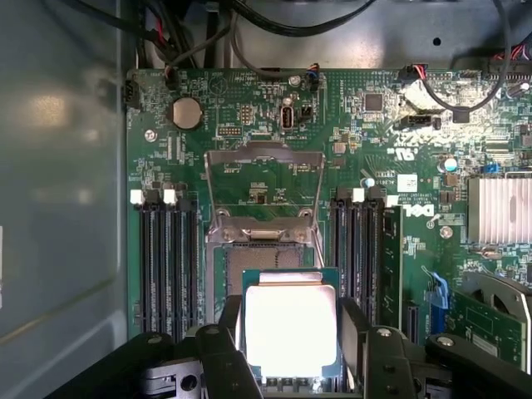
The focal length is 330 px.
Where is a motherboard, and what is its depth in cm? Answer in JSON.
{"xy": [338, 169], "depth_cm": 21.5}
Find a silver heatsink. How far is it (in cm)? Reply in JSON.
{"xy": [499, 201], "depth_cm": 20.5}
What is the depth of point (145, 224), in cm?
21.2
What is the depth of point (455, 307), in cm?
19.5
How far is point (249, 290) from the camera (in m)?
0.138
